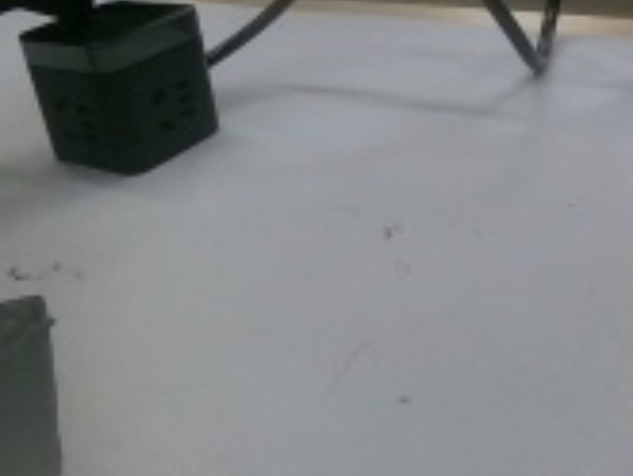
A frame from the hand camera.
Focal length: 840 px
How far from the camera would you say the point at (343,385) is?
Roughly 0.221 m from the viewpoint.
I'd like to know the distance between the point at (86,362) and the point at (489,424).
Approximately 0.119 m.
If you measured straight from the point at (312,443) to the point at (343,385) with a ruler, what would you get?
Best guess: 0.022 m.
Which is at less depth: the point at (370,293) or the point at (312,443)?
Should be the point at (312,443).
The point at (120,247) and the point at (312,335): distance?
About 0.096 m apart.
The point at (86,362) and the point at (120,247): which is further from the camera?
Probably the point at (120,247).
